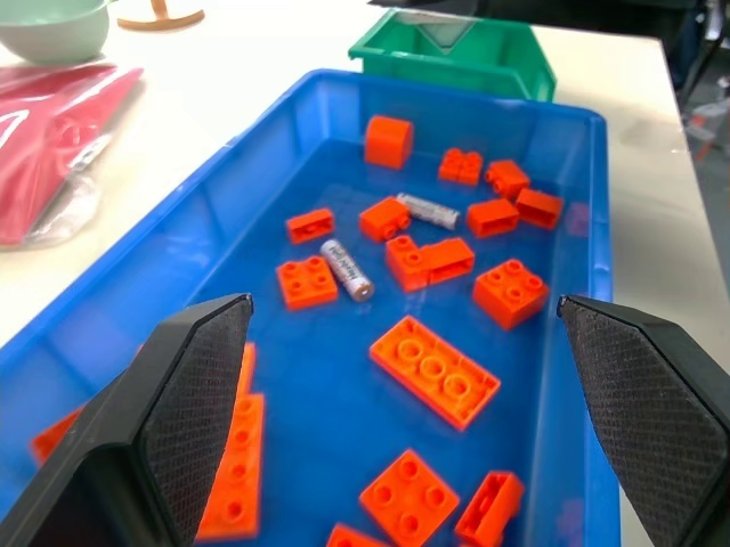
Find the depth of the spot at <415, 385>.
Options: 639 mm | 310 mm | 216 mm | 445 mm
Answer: 216 mm
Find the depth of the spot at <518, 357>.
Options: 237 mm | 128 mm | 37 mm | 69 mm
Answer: 237 mm
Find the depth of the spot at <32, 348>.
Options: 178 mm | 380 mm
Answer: 178 mm
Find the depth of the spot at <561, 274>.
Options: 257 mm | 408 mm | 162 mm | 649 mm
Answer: 257 mm
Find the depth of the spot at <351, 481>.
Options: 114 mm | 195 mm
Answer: 195 mm
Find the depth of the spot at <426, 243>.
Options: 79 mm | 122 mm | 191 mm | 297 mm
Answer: 297 mm
